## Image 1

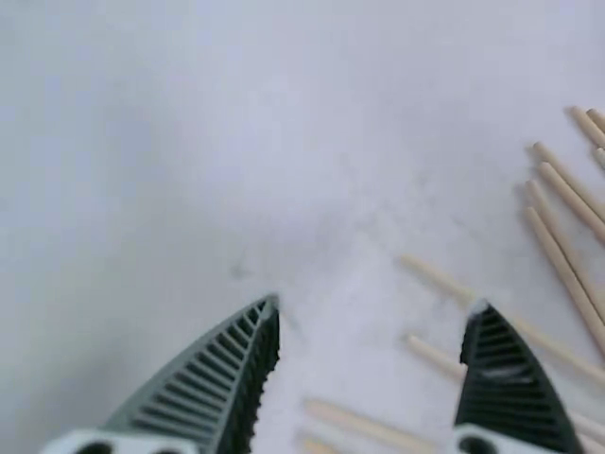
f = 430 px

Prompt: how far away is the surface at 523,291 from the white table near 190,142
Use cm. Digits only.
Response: 17.7

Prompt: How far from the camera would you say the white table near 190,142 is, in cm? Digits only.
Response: 22.2

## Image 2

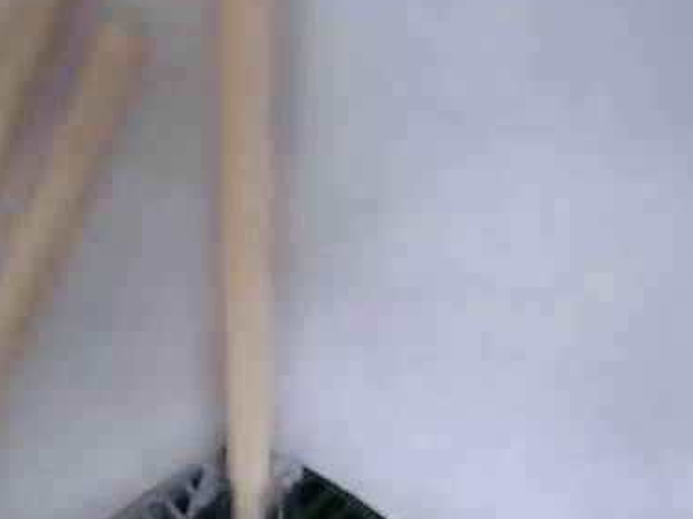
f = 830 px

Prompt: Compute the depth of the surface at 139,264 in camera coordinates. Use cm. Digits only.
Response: 11.5

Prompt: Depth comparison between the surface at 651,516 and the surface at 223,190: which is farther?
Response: surface at 651,516

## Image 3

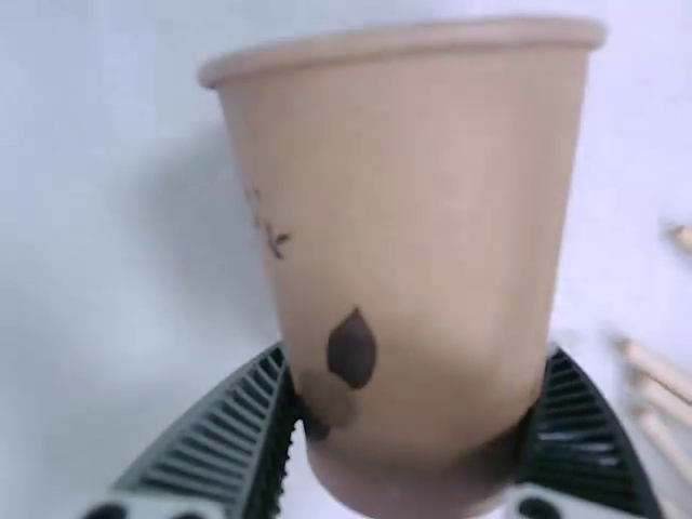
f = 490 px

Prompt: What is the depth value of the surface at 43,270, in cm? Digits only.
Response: 14.6

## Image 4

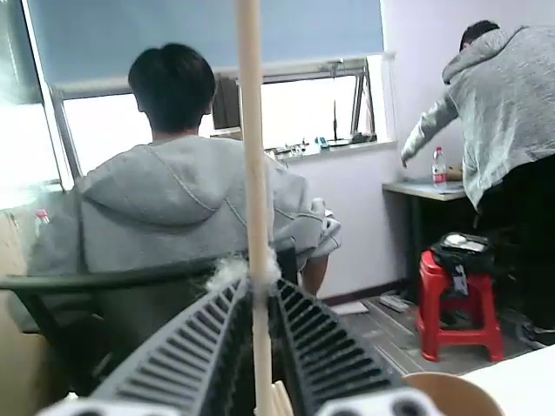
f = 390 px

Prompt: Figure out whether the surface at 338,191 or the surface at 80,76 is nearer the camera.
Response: surface at 80,76

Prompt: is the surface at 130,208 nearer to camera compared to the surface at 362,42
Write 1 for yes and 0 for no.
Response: 1

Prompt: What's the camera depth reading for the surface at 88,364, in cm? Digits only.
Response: 71.1

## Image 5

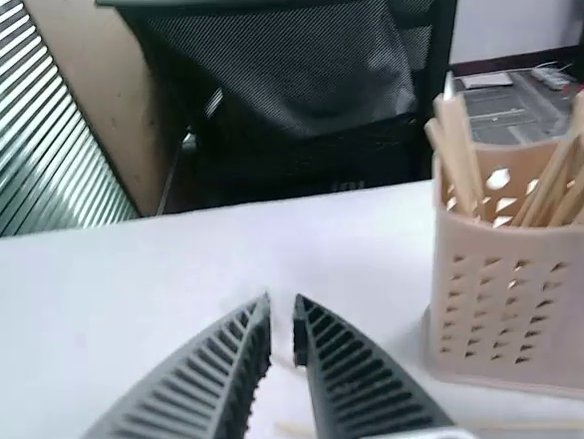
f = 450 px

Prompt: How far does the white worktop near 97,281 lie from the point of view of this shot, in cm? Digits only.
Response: 44.9

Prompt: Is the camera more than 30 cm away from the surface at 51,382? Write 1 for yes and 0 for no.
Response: 1

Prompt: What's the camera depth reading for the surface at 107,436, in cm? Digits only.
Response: 8.2

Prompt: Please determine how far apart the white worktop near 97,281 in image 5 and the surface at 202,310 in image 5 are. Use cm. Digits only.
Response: 12.5

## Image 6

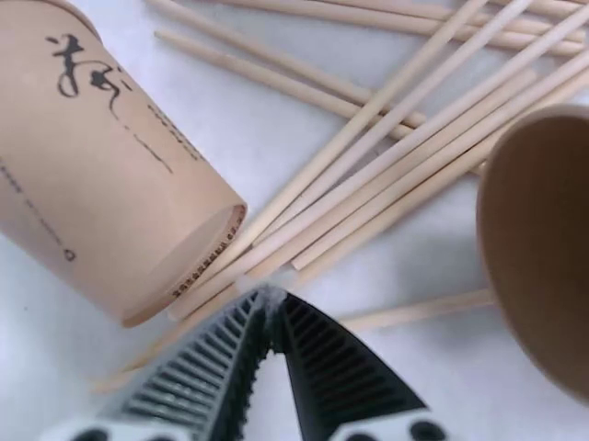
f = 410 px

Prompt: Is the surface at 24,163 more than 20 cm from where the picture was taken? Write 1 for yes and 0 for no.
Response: 0

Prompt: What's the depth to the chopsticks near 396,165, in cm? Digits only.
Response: 14.5

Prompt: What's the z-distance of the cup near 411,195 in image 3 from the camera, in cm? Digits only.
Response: 6.7

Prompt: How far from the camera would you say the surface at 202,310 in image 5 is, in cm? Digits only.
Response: 40.1

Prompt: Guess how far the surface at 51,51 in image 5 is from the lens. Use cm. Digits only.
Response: 93.5

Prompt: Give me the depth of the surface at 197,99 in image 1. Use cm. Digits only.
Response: 23.1

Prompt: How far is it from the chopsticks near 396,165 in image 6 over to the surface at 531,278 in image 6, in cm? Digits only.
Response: 5.5

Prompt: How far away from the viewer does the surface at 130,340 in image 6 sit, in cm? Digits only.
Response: 15.3

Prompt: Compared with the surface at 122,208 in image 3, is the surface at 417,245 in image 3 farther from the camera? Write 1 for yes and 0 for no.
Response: 0

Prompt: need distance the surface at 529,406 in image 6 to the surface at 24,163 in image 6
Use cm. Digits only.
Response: 16.2

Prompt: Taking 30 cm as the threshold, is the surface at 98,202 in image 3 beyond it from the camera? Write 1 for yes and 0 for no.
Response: 0

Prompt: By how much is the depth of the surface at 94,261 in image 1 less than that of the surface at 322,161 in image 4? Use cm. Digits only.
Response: 200.4

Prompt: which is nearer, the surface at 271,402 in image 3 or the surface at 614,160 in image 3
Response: surface at 271,402 in image 3

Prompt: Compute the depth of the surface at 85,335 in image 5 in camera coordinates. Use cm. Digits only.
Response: 39.7

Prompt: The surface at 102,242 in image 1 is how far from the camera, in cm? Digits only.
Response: 20.3

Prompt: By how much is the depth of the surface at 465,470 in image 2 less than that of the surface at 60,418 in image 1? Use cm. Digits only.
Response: 4.7

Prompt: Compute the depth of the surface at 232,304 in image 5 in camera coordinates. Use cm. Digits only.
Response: 40.1

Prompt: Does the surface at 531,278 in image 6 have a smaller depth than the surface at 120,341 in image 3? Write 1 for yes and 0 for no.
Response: 1

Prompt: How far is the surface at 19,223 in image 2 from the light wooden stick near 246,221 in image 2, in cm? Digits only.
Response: 3.1

